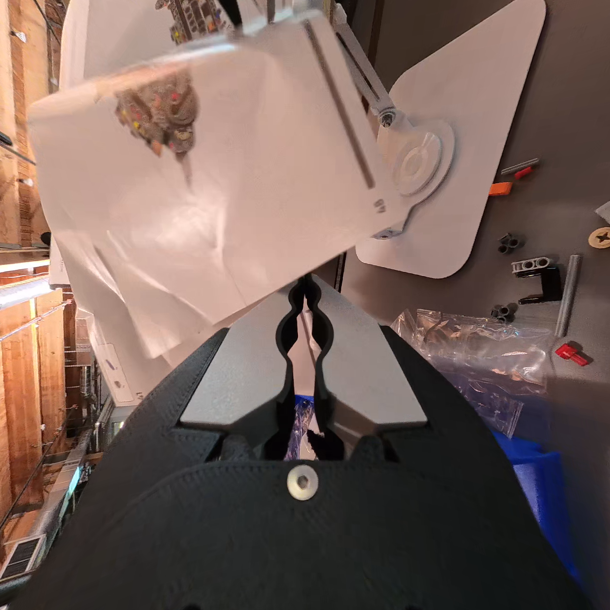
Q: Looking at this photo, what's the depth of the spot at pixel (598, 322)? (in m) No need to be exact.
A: Around 0.16m
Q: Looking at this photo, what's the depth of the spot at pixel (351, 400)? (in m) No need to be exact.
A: Around 0.07m
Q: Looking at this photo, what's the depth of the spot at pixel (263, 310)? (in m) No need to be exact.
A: Around 0.10m
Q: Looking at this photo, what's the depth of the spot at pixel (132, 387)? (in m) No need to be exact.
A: Around 0.22m
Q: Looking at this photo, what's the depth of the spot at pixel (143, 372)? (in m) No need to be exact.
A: Around 0.21m
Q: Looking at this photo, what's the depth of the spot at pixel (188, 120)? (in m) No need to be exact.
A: Around 0.14m
